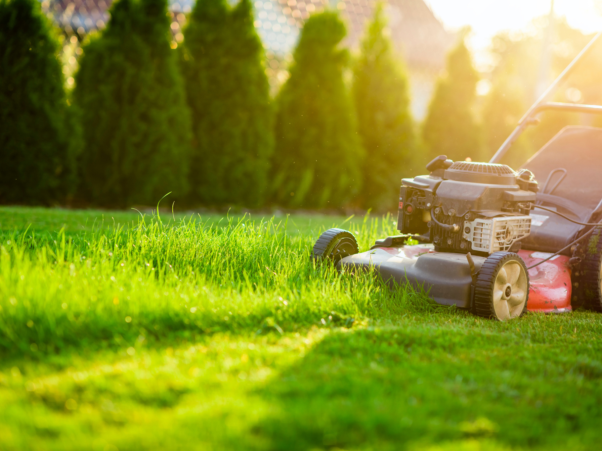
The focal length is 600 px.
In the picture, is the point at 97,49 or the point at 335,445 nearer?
the point at 335,445

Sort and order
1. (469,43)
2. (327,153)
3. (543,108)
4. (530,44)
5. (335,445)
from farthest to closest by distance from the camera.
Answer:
1. (530,44)
2. (469,43)
3. (327,153)
4. (543,108)
5. (335,445)

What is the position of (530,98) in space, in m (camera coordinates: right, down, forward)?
(8.45, -4.69, 22.07)

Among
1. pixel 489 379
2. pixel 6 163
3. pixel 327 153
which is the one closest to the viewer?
pixel 489 379

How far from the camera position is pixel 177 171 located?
8397 mm

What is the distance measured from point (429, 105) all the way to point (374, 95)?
204 cm

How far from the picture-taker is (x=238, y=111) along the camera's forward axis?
8.99 metres

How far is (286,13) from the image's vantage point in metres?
16.7

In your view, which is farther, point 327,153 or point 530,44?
point 530,44

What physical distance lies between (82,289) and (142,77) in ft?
18.4

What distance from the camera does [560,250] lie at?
4.28 m

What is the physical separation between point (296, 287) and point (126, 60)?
18.4 feet

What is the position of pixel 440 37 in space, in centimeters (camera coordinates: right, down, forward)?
(541, -732, 2322)

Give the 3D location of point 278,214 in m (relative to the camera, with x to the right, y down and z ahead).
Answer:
(-0.34, -0.16, 8.97)

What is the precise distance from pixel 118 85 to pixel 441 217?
5.63 m

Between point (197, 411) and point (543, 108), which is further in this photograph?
point (543, 108)

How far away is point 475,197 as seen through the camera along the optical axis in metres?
3.96

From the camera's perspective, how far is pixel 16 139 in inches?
290

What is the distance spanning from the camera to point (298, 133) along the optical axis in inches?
386

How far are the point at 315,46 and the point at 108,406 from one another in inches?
334

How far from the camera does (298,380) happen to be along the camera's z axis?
2420 millimetres

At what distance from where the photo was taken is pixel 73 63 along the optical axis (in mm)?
10059

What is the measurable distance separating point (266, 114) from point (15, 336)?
7.10 m
